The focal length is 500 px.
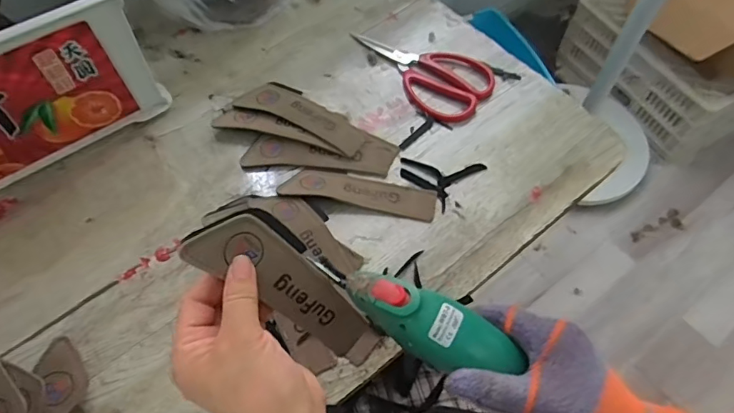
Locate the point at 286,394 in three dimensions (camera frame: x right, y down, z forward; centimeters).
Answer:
(-4.4, 10.2, 27.2)

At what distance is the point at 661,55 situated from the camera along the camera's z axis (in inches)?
42.68

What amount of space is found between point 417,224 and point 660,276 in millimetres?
781

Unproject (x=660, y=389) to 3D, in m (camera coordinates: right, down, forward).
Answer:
(0.550, 0.342, 0.941)

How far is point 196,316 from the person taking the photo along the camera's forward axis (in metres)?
0.307

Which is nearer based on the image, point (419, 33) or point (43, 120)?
point (43, 120)

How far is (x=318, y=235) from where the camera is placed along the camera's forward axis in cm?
47.5

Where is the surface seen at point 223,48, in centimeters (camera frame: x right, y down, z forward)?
(-18.3, -20.1, 64.2)

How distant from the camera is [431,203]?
1.687ft

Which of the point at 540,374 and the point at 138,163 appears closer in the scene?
the point at 540,374

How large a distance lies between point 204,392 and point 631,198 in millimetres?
1094

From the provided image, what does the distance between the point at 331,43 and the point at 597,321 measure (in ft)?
2.504

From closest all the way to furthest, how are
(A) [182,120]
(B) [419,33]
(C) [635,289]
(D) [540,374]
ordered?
1. (D) [540,374]
2. (A) [182,120]
3. (B) [419,33]
4. (C) [635,289]

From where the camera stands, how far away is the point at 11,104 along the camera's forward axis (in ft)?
1.563

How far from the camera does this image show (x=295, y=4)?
2.253ft

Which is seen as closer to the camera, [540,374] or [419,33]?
[540,374]

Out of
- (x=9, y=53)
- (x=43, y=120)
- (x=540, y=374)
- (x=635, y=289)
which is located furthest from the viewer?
(x=635, y=289)

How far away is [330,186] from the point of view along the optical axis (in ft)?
1.695

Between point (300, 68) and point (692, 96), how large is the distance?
90.1 cm

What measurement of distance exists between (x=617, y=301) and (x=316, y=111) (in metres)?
0.774

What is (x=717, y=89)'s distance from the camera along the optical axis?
1.057 meters

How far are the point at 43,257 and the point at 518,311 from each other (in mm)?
441

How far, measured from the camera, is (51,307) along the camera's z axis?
18.03 inches
